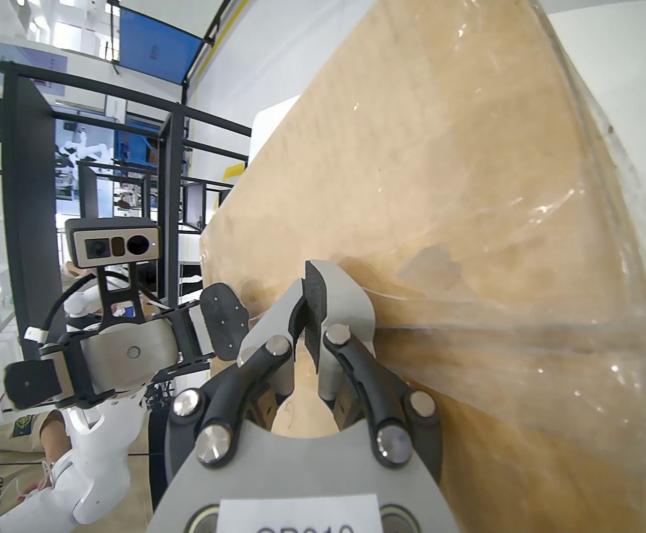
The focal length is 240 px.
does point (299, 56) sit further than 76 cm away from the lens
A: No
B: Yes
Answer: B: Yes
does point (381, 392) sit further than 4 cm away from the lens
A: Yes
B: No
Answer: A: Yes
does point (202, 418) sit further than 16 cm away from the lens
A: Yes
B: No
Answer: B: No
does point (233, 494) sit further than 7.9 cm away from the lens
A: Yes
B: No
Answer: B: No
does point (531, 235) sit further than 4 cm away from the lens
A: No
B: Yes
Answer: B: Yes
